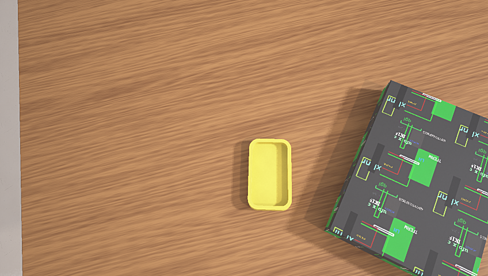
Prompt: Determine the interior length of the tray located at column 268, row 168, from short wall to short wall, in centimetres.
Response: 7.8 cm

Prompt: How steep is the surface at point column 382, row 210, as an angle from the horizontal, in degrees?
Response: 0°

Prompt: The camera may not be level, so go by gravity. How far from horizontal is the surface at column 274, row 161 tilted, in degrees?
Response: 0°

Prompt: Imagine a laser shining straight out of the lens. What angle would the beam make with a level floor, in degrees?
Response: 71°

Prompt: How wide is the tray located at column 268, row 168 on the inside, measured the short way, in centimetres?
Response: 4.3 cm

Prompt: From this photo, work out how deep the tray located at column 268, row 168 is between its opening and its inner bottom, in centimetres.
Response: 0.8 cm

